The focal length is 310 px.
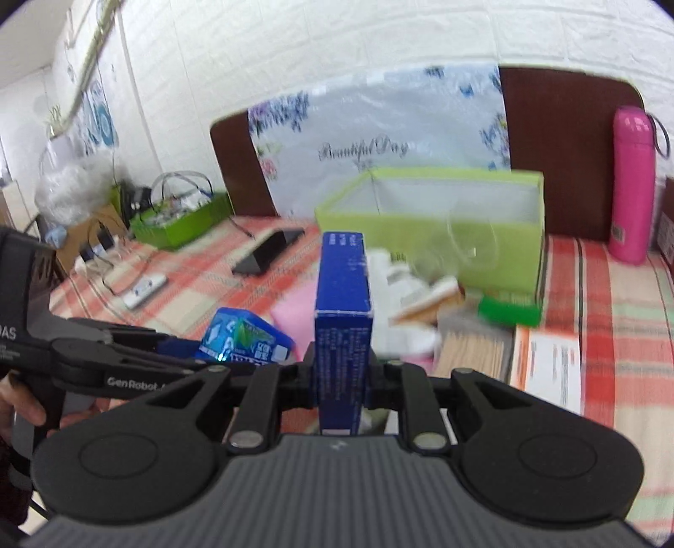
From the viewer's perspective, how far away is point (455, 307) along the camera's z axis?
0.26 meters

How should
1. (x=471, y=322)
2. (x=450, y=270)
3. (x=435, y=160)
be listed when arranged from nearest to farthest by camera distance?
(x=471, y=322) < (x=450, y=270) < (x=435, y=160)

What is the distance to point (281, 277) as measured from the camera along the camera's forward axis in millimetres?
459

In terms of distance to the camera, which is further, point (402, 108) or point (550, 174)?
point (402, 108)

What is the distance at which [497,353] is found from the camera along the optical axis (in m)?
0.23

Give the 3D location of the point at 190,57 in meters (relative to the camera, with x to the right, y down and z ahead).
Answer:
(-0.366, -0.534, 0.567)

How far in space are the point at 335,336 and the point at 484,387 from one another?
0.151ft

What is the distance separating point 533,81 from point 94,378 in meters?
0.51

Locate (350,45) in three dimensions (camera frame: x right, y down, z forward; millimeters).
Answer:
(17, -368, 406)

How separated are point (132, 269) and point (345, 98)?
61.5cm

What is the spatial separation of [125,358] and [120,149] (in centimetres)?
133.4

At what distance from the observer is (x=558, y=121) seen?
29.9cm

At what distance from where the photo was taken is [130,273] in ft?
2.06

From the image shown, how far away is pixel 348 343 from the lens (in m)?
0.09

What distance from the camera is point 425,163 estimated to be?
1.456 ft

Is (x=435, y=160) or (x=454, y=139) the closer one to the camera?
(x=454, y=139)

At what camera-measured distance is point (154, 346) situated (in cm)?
21.3

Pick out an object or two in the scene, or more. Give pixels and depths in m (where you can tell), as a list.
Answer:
- pink bottle (632, 186)
- flat dark blue box (343, 316): 0.085 m
